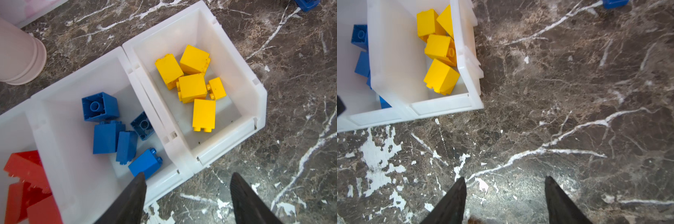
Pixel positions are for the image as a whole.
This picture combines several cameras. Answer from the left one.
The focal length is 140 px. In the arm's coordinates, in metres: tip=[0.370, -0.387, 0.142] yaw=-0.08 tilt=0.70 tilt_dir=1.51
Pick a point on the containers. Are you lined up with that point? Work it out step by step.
Containers: pixel (260, 94)
Spot straight below the gripper: (187, 162)
Gap right in the image ≈ 0.085 m
Gap up in the image ≈ 0.072 m
Image right, in the arm's axes = (cos(yaw), sin(yaw)) = (cos(-0.08), sin(-0.08)) = (0.997, -0.080)
Image up, in the arm's axes = (-sin(yaw), cos(yaw)) = (0.080, 0.997)
Move = gap right · image right + gap up · image up = 0.085 · (0.997, -0.080) + 0.072 · (0.080, 0.997) = (0.091, 0.065) m
New position = tip + move = (0.370, -0.387) + (0.091, 0.065) = (0.461, -0.322) m
Length of the move = √(0.091² + 0.065²) = 0.112 m
Lined up (within 0.02 m)? 0.112 ≥ 0.02, so no
